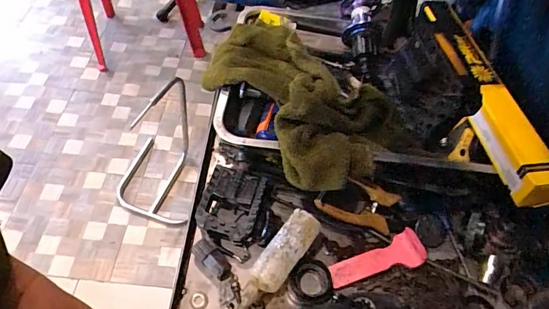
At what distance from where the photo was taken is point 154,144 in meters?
1.71

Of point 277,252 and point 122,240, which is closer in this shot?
point 277,252

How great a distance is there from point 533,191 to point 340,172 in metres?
0.20

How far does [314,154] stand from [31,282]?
11.73 inches

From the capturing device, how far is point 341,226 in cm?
53.6

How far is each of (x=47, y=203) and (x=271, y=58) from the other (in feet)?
4.16

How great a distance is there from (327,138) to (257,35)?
0.661 ft

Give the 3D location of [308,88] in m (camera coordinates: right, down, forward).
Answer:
(0.040, -0.078, 0.494)

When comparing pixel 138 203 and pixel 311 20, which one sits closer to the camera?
pixel 311 20

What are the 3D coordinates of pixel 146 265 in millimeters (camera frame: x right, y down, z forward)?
(-431, 372, 1402)

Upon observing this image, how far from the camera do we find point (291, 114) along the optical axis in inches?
19.14

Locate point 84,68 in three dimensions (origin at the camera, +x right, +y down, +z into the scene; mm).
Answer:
(-872, -394, 1915)

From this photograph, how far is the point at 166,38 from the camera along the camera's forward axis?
2.12m

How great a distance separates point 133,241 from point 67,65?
3.165ft

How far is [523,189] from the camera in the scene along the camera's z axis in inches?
17.64

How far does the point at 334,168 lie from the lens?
1.566ft

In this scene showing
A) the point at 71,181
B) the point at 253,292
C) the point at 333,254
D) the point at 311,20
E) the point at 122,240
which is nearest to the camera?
the point at 253,292

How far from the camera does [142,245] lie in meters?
1.44

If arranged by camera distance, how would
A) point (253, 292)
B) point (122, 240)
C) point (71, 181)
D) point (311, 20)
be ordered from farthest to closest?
point (71, 181) > point (122, 240) > point (311, 20) > point (253, 292)

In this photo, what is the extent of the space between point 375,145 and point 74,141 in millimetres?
1521

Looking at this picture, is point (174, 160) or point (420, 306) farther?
point (174, 160)

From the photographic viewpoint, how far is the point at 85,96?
1.86 m

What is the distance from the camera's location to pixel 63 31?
205.7 centimetres
